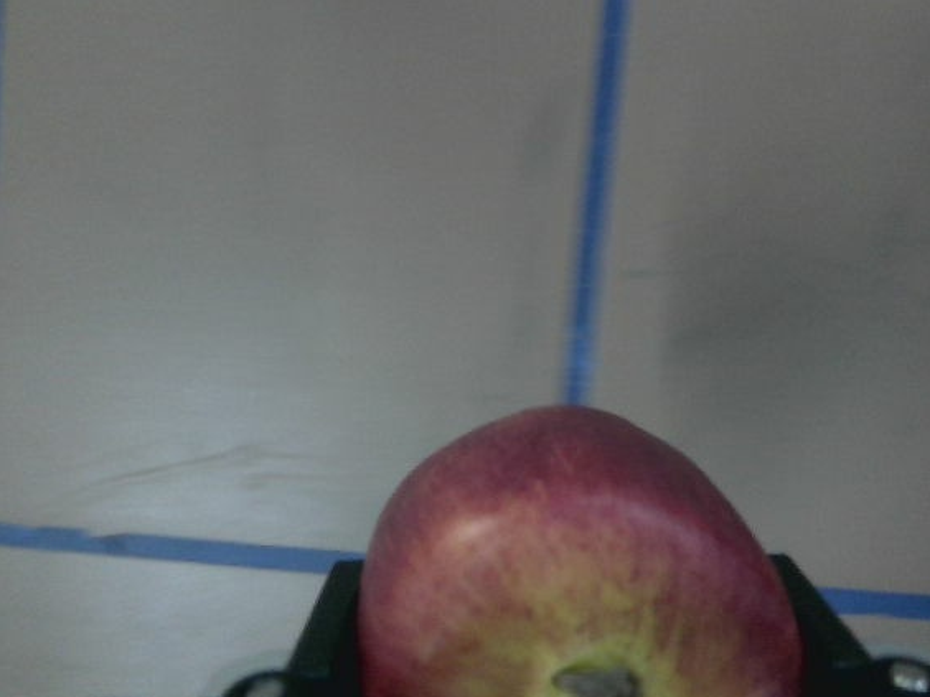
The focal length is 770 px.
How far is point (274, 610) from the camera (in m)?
0.307
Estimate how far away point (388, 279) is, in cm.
29.8
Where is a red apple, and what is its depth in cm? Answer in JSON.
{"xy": [558, 564], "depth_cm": 12.0}
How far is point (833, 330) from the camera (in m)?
0.289
